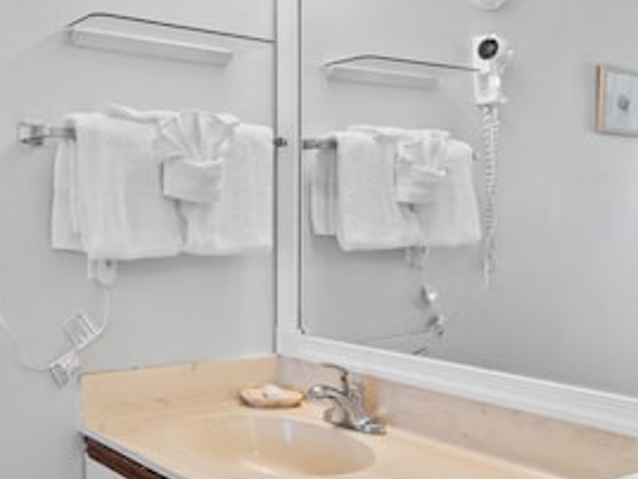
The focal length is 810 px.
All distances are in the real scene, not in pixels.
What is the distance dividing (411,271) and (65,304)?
788 mm

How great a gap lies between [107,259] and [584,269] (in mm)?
976

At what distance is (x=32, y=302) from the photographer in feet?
5.59

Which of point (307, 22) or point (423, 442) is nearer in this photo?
point (423, 442)

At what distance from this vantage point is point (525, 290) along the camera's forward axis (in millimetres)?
1639

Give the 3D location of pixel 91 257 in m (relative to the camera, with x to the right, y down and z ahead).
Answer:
(-0.49, 0.04, 1.69)

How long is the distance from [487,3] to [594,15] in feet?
0.77

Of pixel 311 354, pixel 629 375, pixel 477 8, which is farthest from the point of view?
pixel 311 354

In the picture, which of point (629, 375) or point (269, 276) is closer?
point (629, 375)

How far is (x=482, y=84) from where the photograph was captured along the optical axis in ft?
5.57

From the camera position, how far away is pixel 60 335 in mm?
1745

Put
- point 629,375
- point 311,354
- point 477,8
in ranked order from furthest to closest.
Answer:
point 311,354
point 477,8
point 629,375

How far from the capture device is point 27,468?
170 centimetres

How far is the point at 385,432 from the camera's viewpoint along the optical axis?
1791 millimetres

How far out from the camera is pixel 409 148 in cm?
186

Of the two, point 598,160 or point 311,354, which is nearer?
point 598,160

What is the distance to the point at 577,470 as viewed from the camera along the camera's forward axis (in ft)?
4.87

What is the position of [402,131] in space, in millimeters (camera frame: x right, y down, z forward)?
(184, -245, 1883)

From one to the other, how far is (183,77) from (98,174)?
0.39 metres

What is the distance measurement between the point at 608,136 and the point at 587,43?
18 centimetres

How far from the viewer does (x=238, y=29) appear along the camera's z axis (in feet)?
6.72

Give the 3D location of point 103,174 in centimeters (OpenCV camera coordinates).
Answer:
(-46, -14, 169)

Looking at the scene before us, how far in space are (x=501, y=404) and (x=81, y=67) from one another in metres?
1.15
